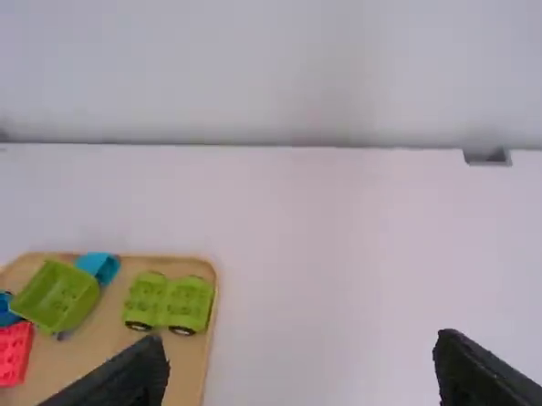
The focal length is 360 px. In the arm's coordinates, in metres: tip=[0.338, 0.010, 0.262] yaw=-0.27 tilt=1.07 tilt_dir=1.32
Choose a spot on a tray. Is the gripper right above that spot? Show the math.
Tray: pixel (102, 336)
Spot straight below the gripper: below the image
Error right in the image: about -0.230 m
Error up in the image: about 0.095 m
Image right, in the arm's axes = (cos(yaw), sin(yaw)) = (cos(-0.27), sin(-0.27)) = (0.964, -0.267)
Image up, in the arm's axes = (-sin(yaw), cos(yaw)) = (0.267, 0.964)
Move = error right * image right + error up * image up = -0.230 * (0.964, -0.267) + 0.095 * (0.267, 0.964) = (-0.196, 0.153) m
Target = tip + move = (0.338, 0.010) + (-0.196, 0.153) = (0.142, 0.163) m
Distance to move = sqrt((-0.196)^2 + 0.153^2) = 0.249 m
Lined up (within 0.02 m)? 0.249 >= 0.02, so no
